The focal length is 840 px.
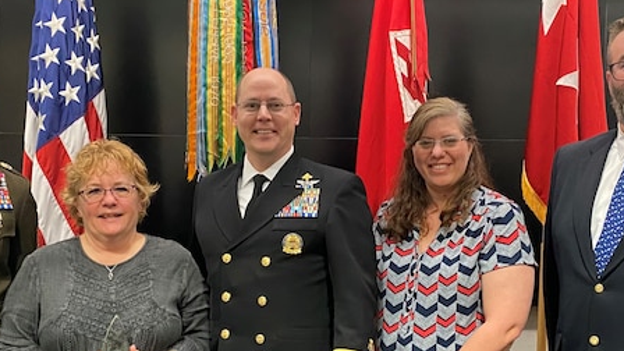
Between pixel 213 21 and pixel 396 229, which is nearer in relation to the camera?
pixel 396 229

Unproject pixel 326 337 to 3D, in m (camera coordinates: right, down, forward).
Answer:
(0.03, 0.37, 1.90)

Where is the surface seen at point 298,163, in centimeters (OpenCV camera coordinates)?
(-3, -3, 199)

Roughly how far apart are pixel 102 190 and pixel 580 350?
3.65 ft

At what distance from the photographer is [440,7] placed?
3.24 metres

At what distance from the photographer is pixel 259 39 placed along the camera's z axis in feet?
8.41

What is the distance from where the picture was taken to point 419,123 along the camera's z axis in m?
2.00

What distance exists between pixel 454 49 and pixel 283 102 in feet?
4.75

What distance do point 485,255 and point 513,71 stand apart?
1520 millimetres

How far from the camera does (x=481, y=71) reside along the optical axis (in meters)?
3.24

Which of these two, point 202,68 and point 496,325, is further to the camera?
point 202,68

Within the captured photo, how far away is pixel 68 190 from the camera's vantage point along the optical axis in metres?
1.91

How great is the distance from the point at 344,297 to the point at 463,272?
0.28m

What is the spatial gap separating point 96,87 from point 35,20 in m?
0.27

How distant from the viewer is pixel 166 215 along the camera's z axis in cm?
320

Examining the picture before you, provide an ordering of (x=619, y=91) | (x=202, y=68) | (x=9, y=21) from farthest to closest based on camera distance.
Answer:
(x=9, y=21) → (x=202, y=68) → (x=619, y=91)

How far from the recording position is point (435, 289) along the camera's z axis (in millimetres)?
1894

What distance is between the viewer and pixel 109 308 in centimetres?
182

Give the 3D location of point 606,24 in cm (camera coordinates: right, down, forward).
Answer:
(115, -59, 327)

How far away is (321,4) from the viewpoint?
127 inches

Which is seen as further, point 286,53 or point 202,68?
point 286,53

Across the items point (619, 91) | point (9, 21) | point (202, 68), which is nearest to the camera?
point (619, 91)

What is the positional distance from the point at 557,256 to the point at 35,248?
1.31 meters
